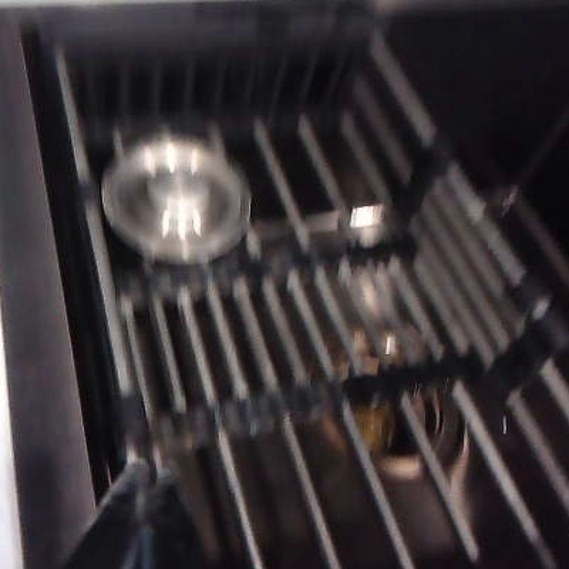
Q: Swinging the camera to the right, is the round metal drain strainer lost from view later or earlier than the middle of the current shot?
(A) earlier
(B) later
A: (A) earlier
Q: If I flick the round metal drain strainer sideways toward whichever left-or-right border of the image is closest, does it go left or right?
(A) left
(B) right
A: (A) left
